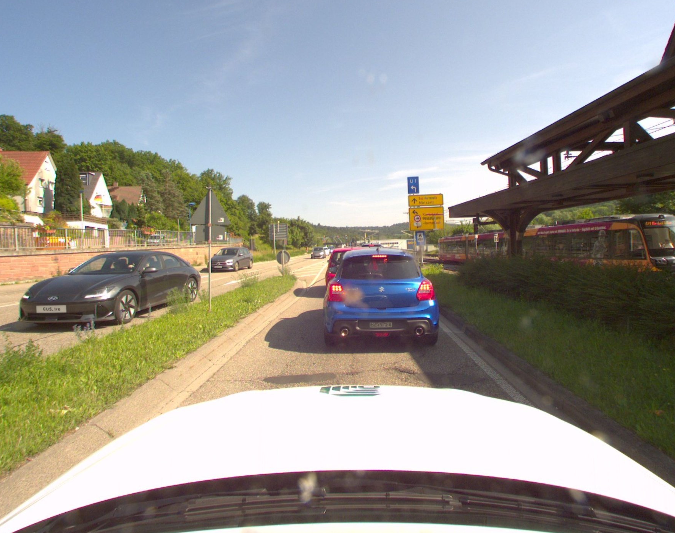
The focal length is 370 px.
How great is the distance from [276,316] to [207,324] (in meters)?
2.04

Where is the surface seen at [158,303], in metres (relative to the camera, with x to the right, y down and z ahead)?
(-4.31, 0.88, 9.10)

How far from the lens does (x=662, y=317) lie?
4.61 meters

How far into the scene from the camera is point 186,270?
1034cm

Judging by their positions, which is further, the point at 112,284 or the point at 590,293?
the point at 112,284

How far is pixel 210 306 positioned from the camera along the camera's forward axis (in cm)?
847

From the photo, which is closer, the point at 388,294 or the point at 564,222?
the point at 388,294

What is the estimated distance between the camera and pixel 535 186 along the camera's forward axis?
8555 mm

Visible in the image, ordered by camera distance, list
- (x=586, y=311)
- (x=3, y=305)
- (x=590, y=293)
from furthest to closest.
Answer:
(x=3, y=305) → (x=586, y=311) → (x=590, y=293)

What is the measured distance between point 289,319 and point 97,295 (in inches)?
150

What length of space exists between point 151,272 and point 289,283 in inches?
211

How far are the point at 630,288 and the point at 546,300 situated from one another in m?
2.37

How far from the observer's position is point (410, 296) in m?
5.38

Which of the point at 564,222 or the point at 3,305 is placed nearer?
the point at 3,305

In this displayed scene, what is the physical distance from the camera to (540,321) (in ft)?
19.3

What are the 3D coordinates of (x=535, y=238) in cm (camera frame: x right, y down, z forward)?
(1594, -226, 2933)

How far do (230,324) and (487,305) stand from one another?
519cm

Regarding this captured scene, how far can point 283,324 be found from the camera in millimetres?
7388

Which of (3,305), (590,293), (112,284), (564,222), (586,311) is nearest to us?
(590,293)

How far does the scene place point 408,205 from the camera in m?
19.1

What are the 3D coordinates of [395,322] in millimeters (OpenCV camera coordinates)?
(833, 779, 5306)

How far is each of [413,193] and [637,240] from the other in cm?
1097

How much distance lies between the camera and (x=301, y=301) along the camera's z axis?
10.5 meters
